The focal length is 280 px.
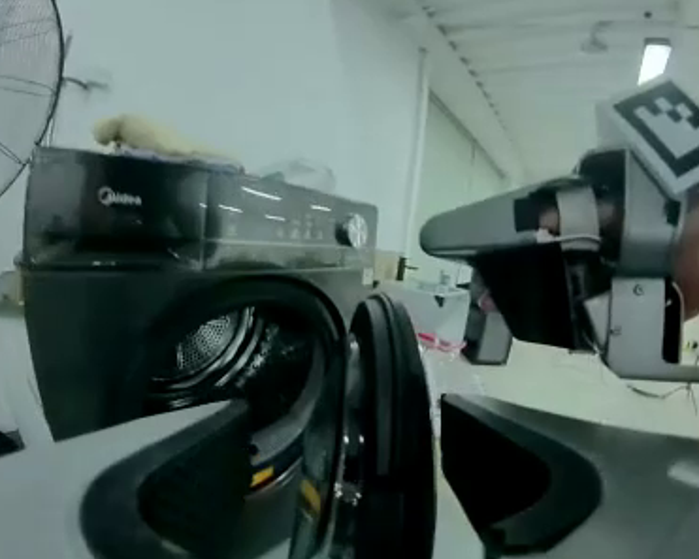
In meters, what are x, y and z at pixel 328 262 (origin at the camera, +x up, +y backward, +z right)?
(0.030, -0.505, -0.037)

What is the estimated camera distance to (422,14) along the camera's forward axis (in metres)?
1.648

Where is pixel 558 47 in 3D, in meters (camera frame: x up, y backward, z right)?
(1.911, -1.632, 1.775)

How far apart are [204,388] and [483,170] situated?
4.404 meters

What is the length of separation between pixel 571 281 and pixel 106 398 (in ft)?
1.550

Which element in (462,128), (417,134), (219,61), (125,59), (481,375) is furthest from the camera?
(462,128)

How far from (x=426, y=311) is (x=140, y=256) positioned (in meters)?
1.495

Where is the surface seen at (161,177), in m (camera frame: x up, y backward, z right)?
(0.116, -0.280, -0.218)

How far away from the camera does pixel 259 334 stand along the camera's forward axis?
933mm

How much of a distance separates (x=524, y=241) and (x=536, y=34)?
2791 millimetres

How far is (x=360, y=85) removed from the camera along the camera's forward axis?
58.71 inches

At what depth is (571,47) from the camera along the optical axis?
157.2cm

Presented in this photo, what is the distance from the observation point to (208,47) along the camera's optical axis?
842 mm

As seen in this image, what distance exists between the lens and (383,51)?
157.5cm

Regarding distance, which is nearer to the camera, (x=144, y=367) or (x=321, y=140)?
(x=144, y=367)

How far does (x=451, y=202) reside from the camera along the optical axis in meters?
3.160

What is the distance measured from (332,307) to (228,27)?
123.0 cm

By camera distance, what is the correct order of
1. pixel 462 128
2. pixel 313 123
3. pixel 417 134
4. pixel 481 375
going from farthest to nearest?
pixel 462 128 > pixel 481 375 > pixel 417 134 > pixel 313 123

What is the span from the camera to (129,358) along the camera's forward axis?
0.287 metres

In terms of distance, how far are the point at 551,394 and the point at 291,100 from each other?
282.7 cm

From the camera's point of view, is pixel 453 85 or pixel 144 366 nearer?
pixel 144 366

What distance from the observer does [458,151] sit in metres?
3.094

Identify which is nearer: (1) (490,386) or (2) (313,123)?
(2) (313,123)
